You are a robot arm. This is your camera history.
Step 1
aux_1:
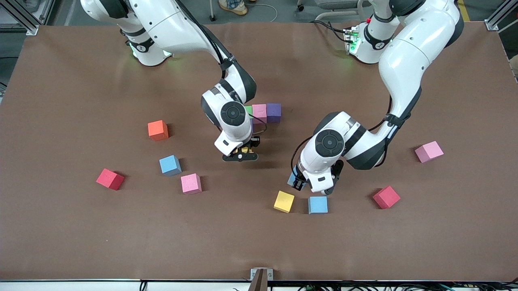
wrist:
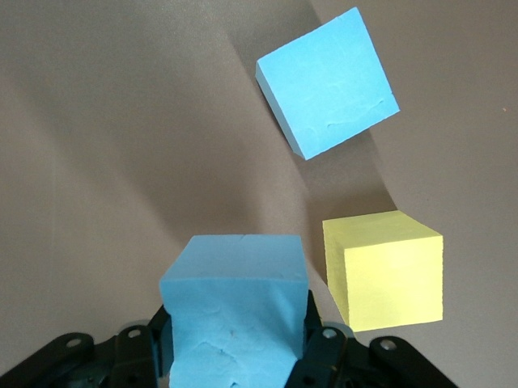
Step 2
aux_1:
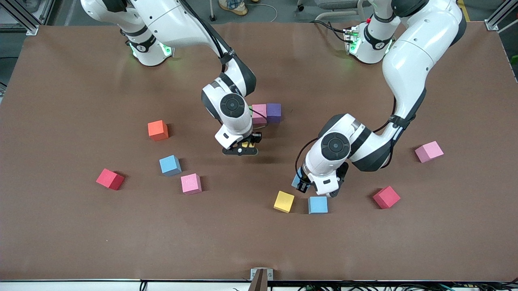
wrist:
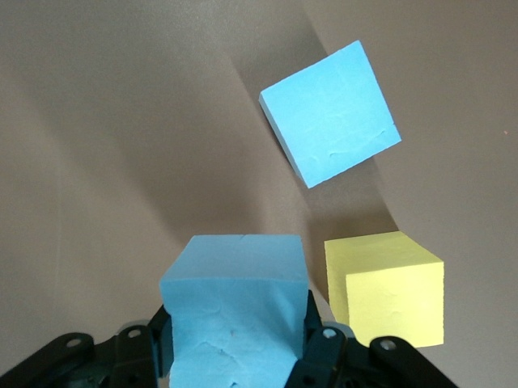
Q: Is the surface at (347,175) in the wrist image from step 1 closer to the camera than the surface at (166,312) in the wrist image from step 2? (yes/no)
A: No.
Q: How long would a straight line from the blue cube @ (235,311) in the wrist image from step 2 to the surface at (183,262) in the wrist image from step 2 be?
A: 1.2 inches.
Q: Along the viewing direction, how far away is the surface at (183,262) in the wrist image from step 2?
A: 5.5 inches.
